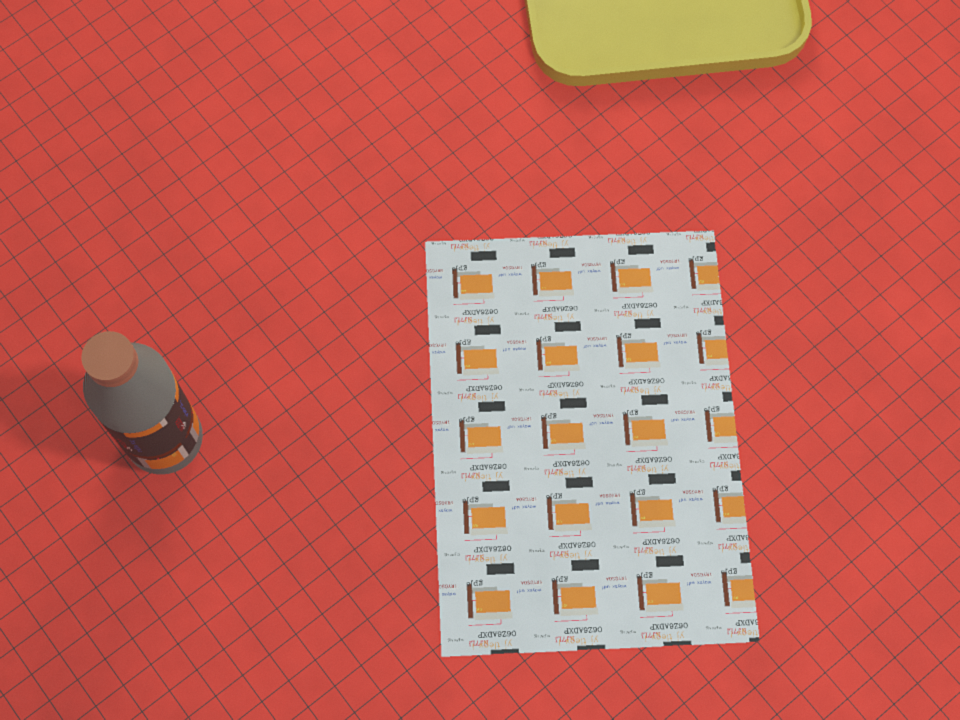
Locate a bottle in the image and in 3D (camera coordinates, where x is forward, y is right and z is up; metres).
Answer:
(140,403), at (0.861, -0.203, -0.026)

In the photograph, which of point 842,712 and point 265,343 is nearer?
point 842,712

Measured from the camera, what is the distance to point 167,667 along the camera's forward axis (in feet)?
3.080

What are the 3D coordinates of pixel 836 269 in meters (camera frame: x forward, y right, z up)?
(1.039, 0.258, 0.065)

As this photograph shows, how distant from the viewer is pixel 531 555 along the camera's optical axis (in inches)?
38.05

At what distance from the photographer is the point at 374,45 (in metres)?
1.094

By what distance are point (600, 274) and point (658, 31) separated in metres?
0.206

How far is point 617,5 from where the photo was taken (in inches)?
43.52

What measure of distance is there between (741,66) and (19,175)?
543mm

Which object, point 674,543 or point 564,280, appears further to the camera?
point 564,280

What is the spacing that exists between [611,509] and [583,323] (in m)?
0.136

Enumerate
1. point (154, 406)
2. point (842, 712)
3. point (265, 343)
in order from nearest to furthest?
1. point (154, 406)
2. point (842, 712)
3. point (265, 343)

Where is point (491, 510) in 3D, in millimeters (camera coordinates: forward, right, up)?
(976, 8, -102)

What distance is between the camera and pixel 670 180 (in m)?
1.060

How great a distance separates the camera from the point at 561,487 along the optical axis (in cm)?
98.2

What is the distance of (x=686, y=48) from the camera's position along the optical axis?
109.4 centimetres

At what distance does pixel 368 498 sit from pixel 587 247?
0.242m

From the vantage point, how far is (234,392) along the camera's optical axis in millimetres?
1001
